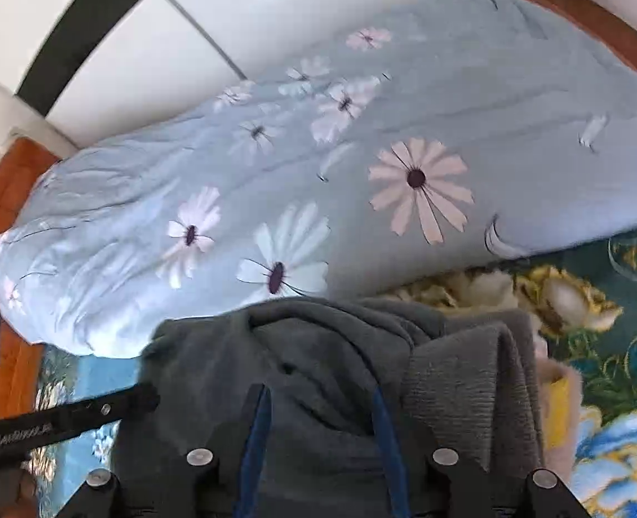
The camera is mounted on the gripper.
more distant: pixel column 183, row 400 or pixel column 213, row 306 - Pixel column 213, row 306.
pixel column 50, row 396 camera range - 859 mm.
sensor-to-pixel column 176, row 138 distance - 1051 mm.
depth of pixel column 425, row 230 - 371 mm.
farther target (pixel column 556, row 382, pixel column 512, row 62) - Pixel column 512, row 62.
distance from pixel column 50, row 396 to pixel column 176, row 138 - 1022 mm.
measured distance pixel column 183, row 400 to pixel column 425, row 230 - 303 mm.
